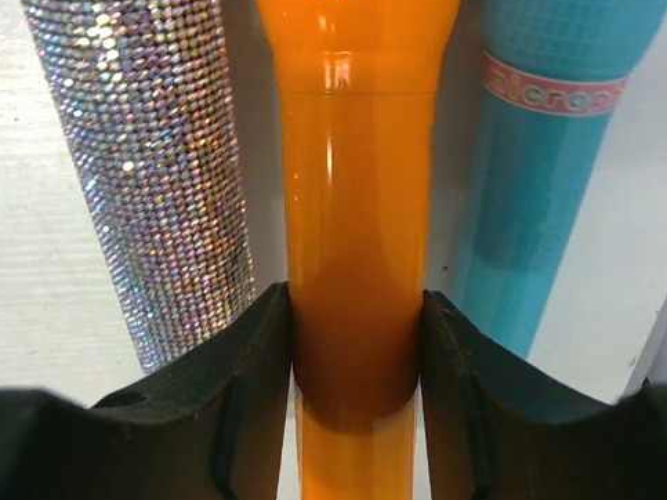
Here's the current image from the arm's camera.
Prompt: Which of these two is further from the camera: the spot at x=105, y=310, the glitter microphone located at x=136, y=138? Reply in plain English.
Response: Of the two, the spot at x=105, y=310 and the glitter microphone located at x=136, y=138, the farther is the spot at x=105, y=310.

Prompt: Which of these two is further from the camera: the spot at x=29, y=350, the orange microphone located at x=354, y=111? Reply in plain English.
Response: Of the two, the spot at x=29, y=350 and the orange microphone located at x=354, y=111, the farther is the spot at x=29, y=350.

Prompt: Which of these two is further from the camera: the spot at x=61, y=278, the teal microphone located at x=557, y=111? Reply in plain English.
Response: Of the two, the spot at x=61, y=278 and the teal microphone located at x=557, y=111, the farther is the spot at x=61, y=278.

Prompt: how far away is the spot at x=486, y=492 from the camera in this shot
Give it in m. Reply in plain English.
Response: The spot at x=486, y=492 appears at a camera distance of 0.070 meters.

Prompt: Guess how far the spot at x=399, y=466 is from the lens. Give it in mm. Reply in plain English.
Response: The spot at x=399, y=466 sits 144 millimeters from the camera.

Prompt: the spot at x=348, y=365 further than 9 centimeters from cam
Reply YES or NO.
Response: YES

